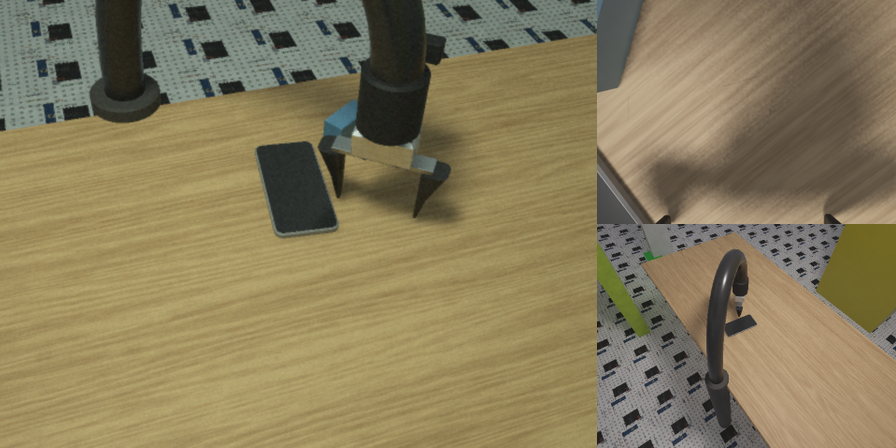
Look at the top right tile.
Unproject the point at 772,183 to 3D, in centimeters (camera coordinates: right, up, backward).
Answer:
(1.5, -4.1, -15.9)

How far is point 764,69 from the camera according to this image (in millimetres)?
147

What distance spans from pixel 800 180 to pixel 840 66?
6.8 centimetres

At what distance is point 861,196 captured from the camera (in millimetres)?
162

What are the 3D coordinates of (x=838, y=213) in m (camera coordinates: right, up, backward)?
(0.054, -0.060, -0.164)

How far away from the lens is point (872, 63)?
0.147 metres

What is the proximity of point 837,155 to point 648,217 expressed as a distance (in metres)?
0.115

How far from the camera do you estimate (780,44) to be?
0.144m

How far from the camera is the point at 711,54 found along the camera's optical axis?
0.474 feet

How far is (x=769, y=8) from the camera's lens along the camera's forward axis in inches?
5.54

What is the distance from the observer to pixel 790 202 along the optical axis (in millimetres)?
162

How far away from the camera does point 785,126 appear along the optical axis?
153 mm

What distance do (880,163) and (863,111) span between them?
3.3 centimetres

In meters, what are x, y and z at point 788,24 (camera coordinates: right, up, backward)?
(0.022, 0.045, -0.143)

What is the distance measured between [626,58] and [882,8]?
13.6cm

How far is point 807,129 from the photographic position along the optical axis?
0.154 metres
